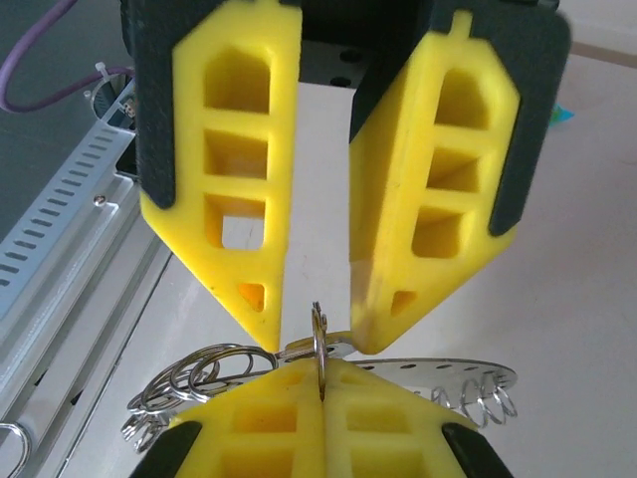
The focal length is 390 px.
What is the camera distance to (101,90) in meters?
0.40

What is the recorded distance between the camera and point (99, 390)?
26.2 cm

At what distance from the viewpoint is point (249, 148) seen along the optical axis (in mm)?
71

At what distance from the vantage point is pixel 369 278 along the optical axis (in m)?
0.08

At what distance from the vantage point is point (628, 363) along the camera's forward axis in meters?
0.30

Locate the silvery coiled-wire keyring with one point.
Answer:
(199, 373)

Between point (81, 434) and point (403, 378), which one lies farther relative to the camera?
point (81, 434)

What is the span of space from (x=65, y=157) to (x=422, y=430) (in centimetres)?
39.8

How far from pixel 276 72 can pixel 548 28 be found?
0.05 meters

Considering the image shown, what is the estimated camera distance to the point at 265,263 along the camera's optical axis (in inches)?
2.84

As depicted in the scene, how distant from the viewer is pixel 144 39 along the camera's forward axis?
0.06m

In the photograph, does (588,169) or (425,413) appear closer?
(425,413)

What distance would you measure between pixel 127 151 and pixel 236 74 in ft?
1.08

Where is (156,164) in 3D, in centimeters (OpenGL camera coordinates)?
(-2.7, 1.2, -6.6)

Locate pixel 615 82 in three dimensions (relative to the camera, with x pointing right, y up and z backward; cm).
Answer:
(37.3, 19.6, -48.4)

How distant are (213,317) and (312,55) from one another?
22.9cm

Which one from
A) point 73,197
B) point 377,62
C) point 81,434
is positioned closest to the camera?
point 377,62

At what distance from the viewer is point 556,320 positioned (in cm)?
31.5
